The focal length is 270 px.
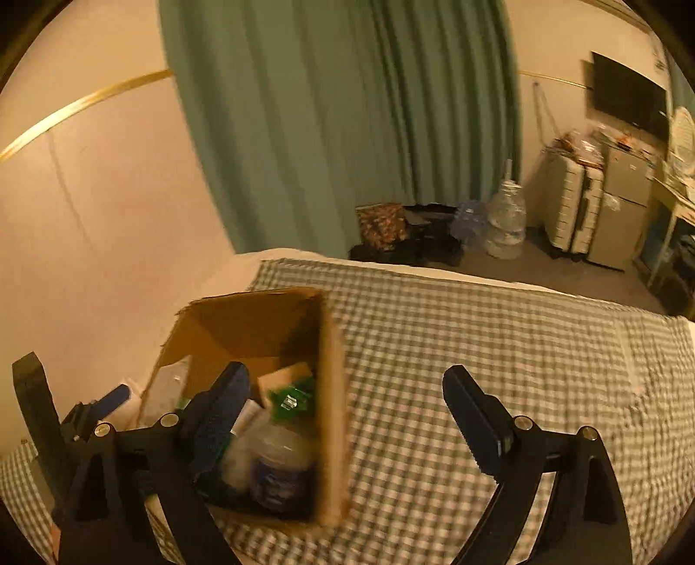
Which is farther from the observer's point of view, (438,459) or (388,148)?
(388,148)

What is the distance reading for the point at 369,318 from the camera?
0.446m

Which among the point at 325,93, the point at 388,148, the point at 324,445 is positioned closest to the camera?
the point at 324,445

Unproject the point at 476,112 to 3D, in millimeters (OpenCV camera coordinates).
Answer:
(870, -1197, 1353)

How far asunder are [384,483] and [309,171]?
1002 mm

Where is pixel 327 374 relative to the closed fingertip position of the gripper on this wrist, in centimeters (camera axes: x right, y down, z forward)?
(-2.0, 4.5, 12.2)

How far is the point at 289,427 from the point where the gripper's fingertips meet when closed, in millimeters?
182

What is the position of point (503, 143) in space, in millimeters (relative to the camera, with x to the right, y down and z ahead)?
(1065, -1006, 1401)

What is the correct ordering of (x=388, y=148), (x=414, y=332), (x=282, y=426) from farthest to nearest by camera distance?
(x=388, y=148), (x=414, y=332), (x=282, y=426)

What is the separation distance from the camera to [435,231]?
1.615 m

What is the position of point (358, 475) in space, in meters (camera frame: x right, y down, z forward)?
(0.014, 0.222, 0.268)

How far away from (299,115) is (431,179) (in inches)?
51.84

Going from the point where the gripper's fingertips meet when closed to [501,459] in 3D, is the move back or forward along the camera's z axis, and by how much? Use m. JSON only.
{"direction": "back", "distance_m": 0.070}

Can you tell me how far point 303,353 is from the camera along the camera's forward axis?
0.393 meters

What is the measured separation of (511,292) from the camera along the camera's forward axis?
0.418 metres

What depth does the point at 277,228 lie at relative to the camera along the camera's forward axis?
0.884 metres

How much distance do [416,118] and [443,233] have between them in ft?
2.820

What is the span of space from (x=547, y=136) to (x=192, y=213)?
1.970m

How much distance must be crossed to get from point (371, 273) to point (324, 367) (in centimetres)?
29.9

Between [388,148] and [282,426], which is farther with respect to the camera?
[388,148]

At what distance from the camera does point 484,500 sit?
0.205 metres

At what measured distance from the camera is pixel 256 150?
715 millimetres

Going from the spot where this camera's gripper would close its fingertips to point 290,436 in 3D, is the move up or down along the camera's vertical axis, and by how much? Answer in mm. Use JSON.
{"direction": "down", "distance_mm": 115}

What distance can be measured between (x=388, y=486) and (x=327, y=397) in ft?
0.485

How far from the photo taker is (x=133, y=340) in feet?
1.389

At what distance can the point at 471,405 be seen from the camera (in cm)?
8.3

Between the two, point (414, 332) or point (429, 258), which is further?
point (429, 258)
